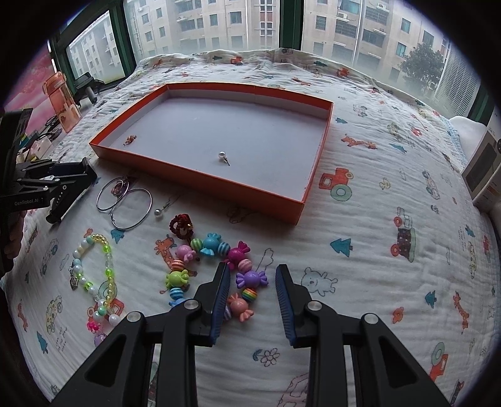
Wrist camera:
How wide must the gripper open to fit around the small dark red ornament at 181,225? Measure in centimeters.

~2.1 centimeters

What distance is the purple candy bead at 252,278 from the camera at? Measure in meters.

~0.119 meters

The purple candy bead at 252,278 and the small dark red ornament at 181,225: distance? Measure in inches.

~2.5 inches

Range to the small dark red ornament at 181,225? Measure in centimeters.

~13.6 centimeters

